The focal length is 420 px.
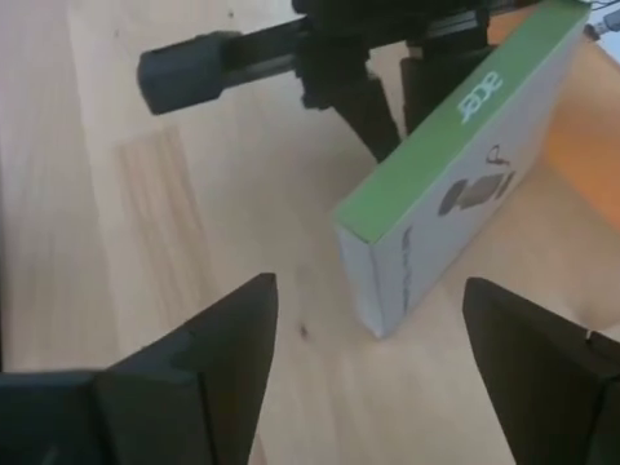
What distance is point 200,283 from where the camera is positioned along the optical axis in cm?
20.0

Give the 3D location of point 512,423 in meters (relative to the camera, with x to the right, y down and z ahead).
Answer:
(0.040, 0.038, 0.080)

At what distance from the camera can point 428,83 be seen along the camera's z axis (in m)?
0.161

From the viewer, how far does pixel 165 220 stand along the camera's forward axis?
21.6 centimetres

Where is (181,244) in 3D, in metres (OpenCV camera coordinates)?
(-0.062, 0.006, 0.209)

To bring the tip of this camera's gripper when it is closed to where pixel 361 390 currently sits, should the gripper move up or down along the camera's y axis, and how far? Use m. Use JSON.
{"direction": "down", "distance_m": 0.048}

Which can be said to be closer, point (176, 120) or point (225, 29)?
point (176, 120)

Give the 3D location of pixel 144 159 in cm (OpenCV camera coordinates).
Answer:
(-8.9, -3.9, 23.2)

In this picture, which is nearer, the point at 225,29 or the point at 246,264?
the point at 246,264

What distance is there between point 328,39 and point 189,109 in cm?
12.1

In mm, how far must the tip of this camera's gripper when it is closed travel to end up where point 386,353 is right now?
79

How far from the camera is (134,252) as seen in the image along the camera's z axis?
0.210m

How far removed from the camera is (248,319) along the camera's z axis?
0.082 m

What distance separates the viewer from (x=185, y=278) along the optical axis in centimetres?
20.2

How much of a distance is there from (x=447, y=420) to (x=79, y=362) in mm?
159

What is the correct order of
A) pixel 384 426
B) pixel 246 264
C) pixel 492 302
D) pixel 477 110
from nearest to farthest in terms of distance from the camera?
1. pixel 492 302
2. pixel 477 110
3. pixel 384 426
4. pixel 246 264

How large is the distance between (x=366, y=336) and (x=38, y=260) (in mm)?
163

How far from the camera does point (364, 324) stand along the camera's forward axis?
0.181 meters

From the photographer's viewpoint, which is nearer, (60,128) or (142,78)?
(142,78)

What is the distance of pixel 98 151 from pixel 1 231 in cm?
6.1

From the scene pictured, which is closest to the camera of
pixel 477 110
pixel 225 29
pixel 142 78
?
pixel 477 110

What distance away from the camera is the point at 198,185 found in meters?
0.222

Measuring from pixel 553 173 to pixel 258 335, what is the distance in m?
0.186

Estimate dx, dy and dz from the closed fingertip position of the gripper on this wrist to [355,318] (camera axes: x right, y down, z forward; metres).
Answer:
(0.002, 0.020, 0.078)

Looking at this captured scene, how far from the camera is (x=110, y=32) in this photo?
277 millimetres

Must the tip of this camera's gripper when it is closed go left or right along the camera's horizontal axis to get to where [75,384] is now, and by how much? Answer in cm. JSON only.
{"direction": "left", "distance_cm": 3.9}

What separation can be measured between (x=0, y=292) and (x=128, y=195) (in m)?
0.072
